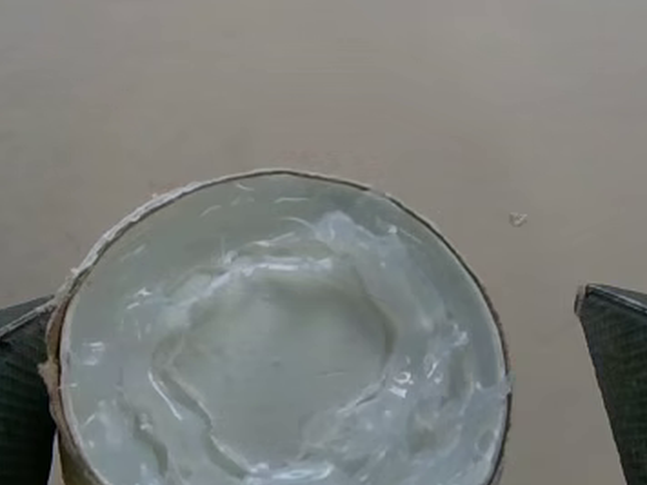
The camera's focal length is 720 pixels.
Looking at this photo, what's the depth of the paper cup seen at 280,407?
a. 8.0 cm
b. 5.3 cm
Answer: a.
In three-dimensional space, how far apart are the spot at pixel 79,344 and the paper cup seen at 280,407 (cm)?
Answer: 2.3 cm.
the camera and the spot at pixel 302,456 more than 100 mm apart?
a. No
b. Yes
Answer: a.
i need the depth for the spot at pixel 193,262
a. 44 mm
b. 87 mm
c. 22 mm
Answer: b.
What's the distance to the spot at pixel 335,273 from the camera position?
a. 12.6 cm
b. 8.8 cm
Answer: b.
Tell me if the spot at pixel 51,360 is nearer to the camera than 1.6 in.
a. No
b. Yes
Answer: a.
